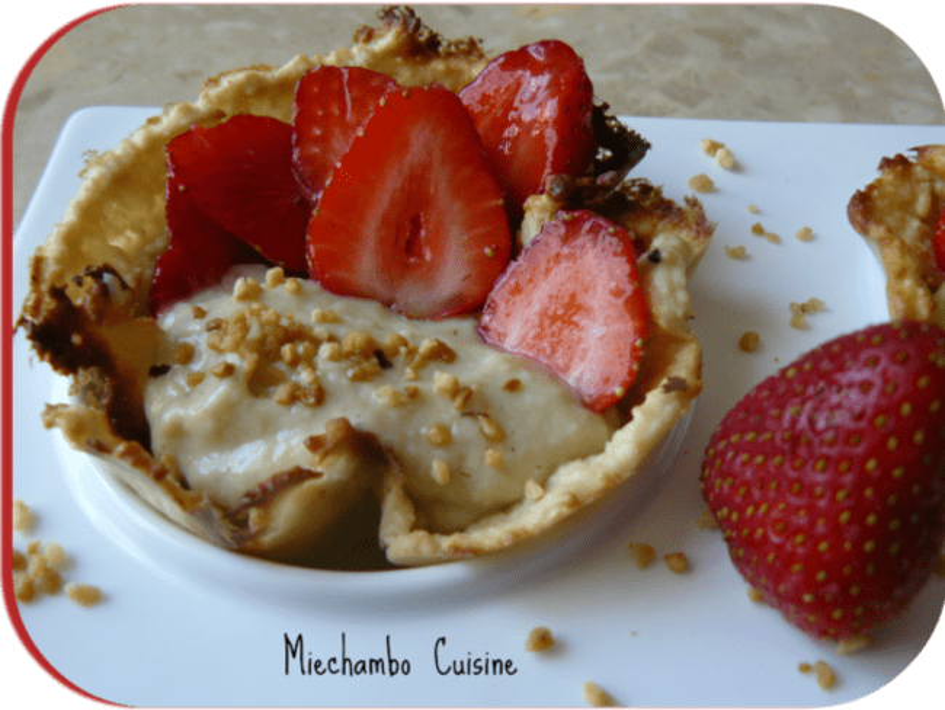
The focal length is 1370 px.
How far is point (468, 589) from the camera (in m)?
0.18
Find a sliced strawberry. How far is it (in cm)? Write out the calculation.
Location: (413, 211)
Edge pixels: (401, 310), (428, 89)
Size in pixels = √((428 - 401)² + (310 - 89)²) = 223 px
Real size ≈ 3.3 cm
Depth = focal length × real size / size in pixels = 1370 × 3.3 / 223 = 20.3 cm
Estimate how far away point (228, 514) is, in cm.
18.0
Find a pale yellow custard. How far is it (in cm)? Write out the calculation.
Location: (367, 380)
Edge pixels: (170, 363), (606, 441)
Size in pixels = √((606 - 170)² + (441 - 363)²) = 443 px
Real size ≈ 6.0 cm
Depth = focal length × real size / size in pixels = 1370 × 6.0 / 443 = 18.6 cm
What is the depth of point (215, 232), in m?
0.21
